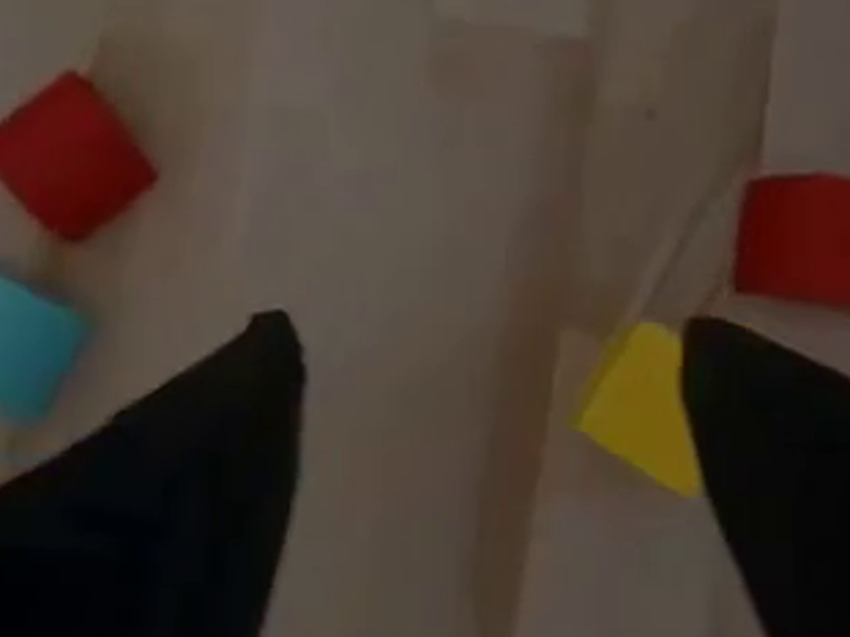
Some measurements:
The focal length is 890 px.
Query: If a hand at the photo's centre retreats from the red block at (72, 165), does it go left or right?
Result: right
Query: If the yellow block at (629, 419) were moved slightly rightward in the frame, would it get farther from the red block at (72, 165) in the image?
Result: yes
Query: To guide a person at the camera from the yellow block at (629, 419) to the light blue cube at (4, 343), do I say go left or right?
Result: left
Query: For someone behind the camera facing the same way, is the red cube at (818, 231) on their left-hand side?
Result: no
